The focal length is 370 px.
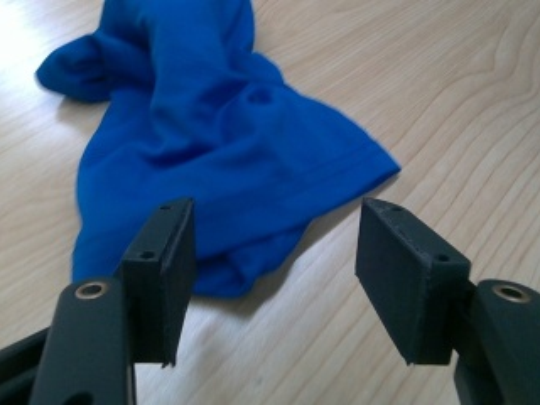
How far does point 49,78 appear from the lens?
0.605ft

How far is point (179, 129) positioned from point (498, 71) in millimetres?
210

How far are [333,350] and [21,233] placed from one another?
14.2 cm

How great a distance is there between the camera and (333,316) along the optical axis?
0.483ft

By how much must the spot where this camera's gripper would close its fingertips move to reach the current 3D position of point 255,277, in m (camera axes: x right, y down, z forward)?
(-0.008, 0.021, 0.021)

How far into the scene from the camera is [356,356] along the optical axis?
0.140 m

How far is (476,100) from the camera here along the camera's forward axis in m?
0.225

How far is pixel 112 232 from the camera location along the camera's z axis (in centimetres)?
11.5

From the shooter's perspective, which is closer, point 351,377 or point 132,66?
point 351,377

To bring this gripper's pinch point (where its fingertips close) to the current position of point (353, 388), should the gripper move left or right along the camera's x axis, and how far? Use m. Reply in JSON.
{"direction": "right", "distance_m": 0.027}

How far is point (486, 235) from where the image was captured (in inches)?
6.83

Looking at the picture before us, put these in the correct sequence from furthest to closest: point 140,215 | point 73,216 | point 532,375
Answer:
point 73,216 > point 140,215 > point 532,375

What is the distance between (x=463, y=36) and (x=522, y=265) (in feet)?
0.568

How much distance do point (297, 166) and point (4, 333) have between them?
134 millimetres

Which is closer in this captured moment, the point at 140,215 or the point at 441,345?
the point at 441,345

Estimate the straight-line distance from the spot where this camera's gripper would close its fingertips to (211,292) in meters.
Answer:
0.046

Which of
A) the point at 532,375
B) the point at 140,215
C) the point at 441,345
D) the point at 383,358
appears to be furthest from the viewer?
the point at 383,358

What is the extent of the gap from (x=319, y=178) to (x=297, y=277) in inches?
1.73

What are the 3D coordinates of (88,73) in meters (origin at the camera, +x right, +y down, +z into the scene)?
(-0.096, -0.068, 0.185)

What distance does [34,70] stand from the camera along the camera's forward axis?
213 mm

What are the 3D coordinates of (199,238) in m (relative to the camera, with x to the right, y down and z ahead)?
(-0.026, 0.013, 0.133)

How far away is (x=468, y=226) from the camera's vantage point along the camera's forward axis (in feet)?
0.575

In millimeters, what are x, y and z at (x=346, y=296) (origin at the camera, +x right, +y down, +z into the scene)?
(31, 38, 152)

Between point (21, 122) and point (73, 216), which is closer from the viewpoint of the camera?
point (73, 216)

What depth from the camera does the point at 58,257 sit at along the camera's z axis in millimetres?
150

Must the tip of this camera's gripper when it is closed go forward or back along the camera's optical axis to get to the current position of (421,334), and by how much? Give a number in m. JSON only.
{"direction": "back", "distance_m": 0.038}

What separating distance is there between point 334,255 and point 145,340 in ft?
0.353
